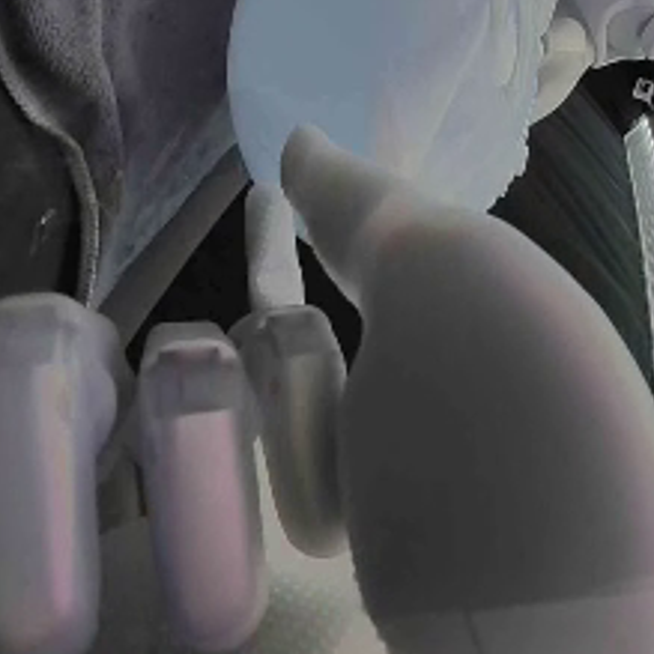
Comparing pixel [135, 225] with pixel [79, 183], the nearer to the camera is pixel [79, 183].
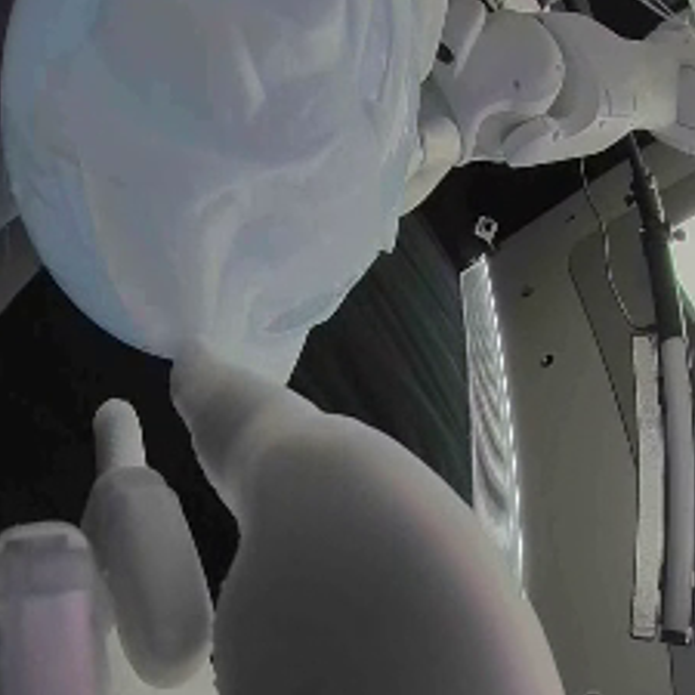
Comparing pixel [532, 372] with pixel [353, 409], the nearer to the camera is pixel [353, 409].
